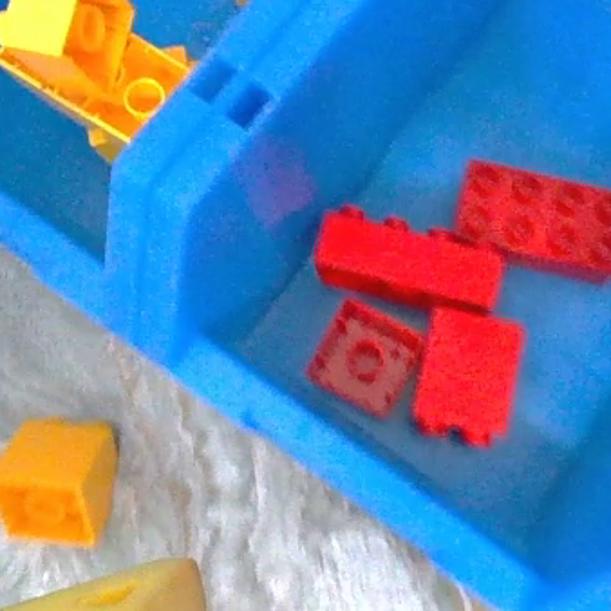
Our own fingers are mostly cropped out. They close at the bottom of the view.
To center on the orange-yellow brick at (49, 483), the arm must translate left.
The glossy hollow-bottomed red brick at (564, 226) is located 0.190m from the end effector's fingertips.
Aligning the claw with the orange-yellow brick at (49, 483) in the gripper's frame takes 0.116m to the left and 0.074m down.
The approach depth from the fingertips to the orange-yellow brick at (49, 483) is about 0.116m.
